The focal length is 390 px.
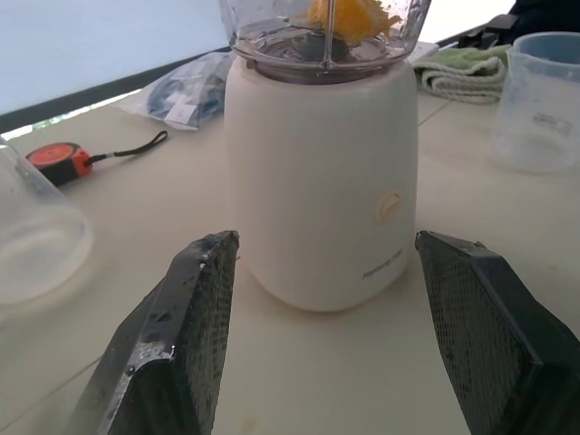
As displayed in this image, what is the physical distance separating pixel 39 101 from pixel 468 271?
30.05 inches

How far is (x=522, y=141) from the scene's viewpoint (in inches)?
15.25

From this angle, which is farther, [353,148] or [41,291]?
[41,291]

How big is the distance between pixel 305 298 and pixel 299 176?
0.295ft

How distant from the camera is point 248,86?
21.7cm

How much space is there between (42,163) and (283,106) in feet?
1.057

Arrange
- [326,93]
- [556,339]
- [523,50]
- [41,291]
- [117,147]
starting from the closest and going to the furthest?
[556,339] < [326,93] < [41,291] < [523,50] < [117,147]

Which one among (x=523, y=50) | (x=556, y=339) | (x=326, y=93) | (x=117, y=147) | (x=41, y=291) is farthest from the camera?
(x=117, y=147)

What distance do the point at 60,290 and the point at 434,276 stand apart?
0.972ft

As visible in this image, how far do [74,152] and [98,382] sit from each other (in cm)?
42.6

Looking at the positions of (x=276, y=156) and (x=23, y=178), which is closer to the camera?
(x=276, y=156)

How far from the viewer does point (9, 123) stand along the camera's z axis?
62.9cm

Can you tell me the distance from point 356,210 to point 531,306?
0.161 m

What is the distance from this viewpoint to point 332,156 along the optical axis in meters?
0.208

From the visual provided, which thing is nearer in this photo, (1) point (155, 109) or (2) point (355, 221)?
(2) point (355, 221)

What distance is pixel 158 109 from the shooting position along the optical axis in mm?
515

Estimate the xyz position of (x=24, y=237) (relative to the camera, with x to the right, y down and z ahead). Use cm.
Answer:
(-22.0, 1.6, 31.5)

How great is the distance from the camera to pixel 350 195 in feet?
0.717

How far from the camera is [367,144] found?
0.205 metres

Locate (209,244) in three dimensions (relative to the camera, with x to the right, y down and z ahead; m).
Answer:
(-0.017, 0.006, 0.083)

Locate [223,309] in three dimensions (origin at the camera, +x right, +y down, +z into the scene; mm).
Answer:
(-15, 20, 83)

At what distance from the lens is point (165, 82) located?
0.554 meters

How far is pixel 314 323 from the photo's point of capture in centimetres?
26.0
